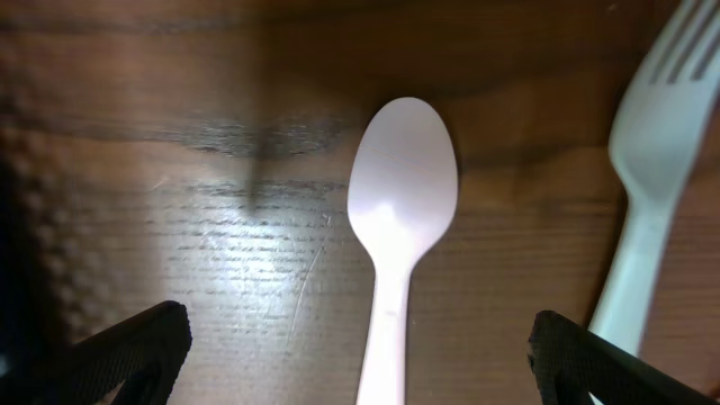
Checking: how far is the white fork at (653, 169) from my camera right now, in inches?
That's 4.5 inches.
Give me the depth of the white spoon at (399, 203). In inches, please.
The white spoon at (399, 203) sits about 4.7 inches away.
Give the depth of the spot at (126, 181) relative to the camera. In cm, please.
Its depth is about 11.6 centimeters.
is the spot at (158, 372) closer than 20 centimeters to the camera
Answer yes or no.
yes
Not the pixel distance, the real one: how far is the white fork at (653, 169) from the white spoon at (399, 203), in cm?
About 8.1 centimeters.
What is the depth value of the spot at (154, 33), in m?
I'd say 0.099 meters.
